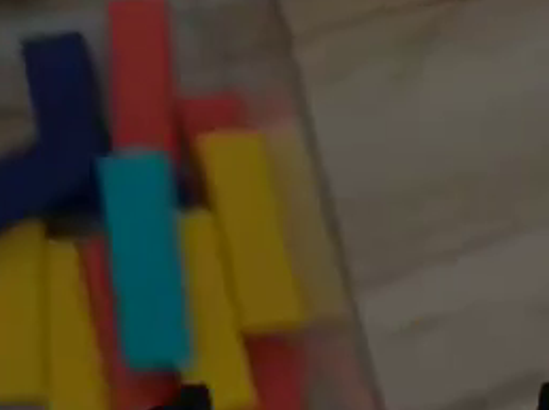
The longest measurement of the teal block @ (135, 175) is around 0.08 m.
